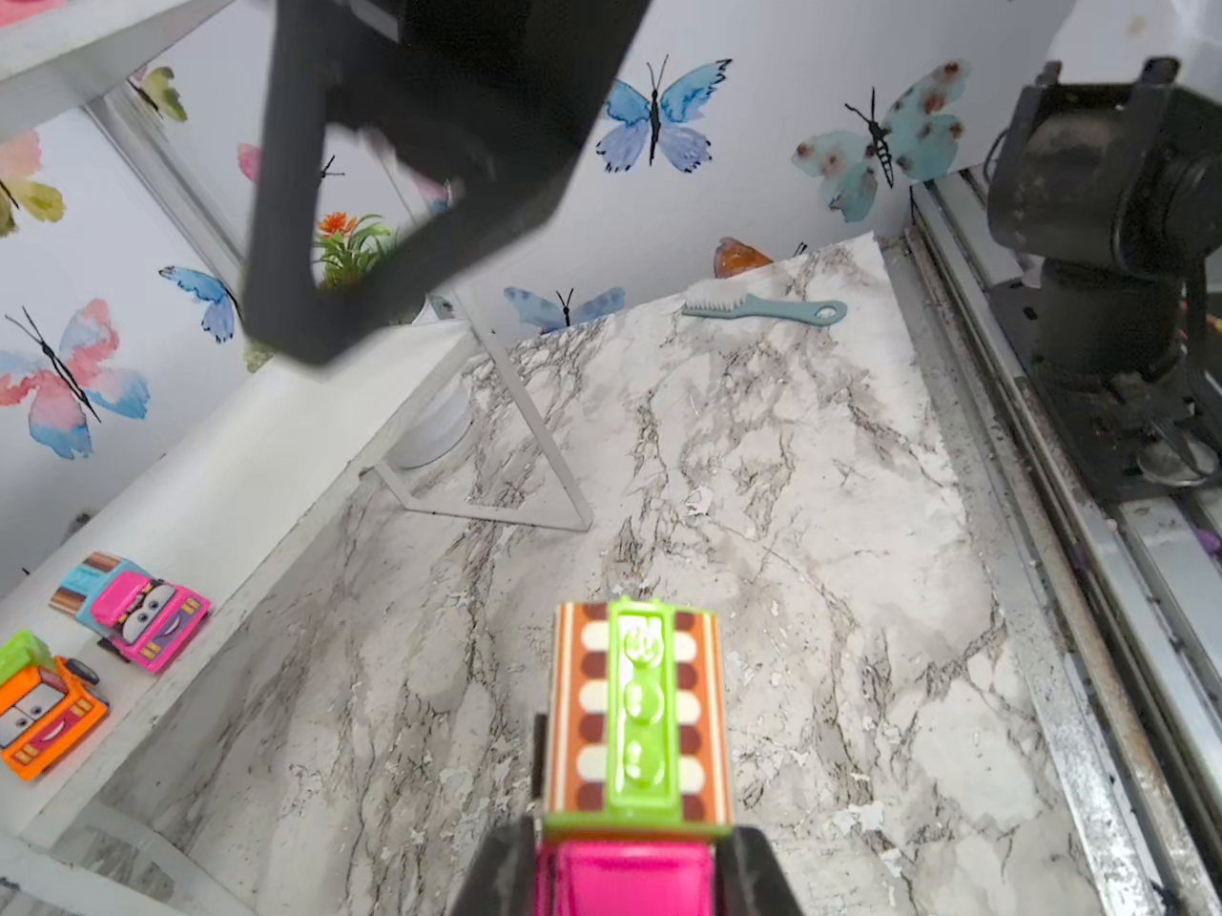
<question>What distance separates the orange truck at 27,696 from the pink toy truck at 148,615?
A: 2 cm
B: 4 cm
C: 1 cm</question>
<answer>B: 4 cm</answer>
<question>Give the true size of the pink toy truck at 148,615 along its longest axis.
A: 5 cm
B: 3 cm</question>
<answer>A: 5 cm</answer>
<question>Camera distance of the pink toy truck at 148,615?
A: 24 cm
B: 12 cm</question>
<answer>A: 24 cm</answer>
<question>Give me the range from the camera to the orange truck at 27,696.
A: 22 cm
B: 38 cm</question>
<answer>A: 22 cm</answer>
